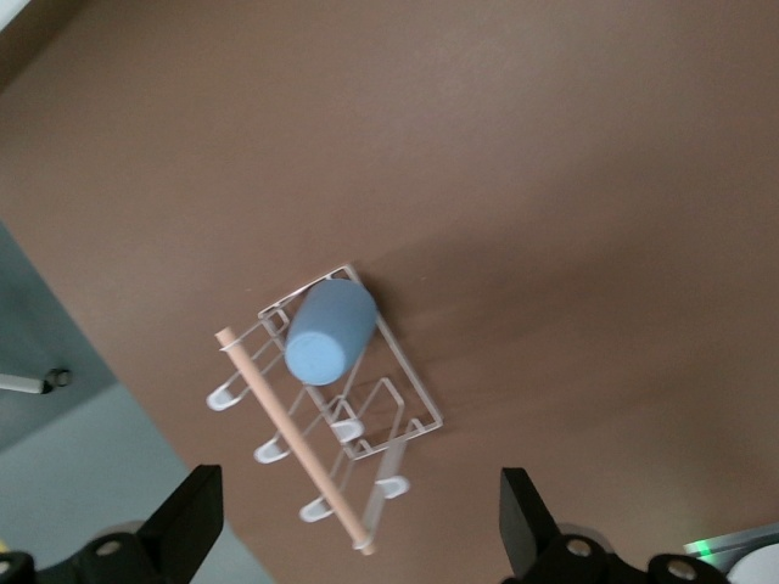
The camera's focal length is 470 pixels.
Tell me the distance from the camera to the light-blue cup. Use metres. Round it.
0.41
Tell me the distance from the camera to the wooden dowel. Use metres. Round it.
0.39
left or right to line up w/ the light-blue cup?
left
